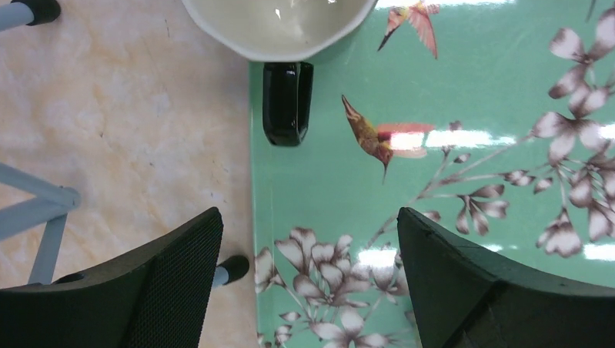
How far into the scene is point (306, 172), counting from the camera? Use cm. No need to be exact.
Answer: 25 cm
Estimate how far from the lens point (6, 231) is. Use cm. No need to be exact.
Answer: 21 cm
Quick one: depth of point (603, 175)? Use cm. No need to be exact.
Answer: 23 cm
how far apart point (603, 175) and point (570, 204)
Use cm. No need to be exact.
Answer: 3 cm
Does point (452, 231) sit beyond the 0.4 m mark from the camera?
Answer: no
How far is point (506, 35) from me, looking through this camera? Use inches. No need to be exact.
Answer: 8 in
